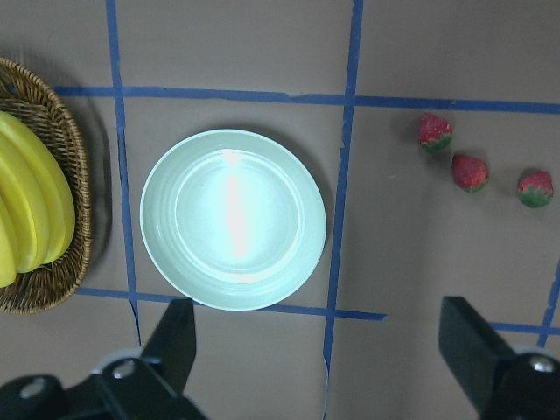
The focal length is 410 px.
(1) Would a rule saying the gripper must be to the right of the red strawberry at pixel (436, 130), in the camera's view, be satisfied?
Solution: No.
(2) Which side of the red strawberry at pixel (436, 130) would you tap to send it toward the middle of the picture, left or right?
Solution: Right.
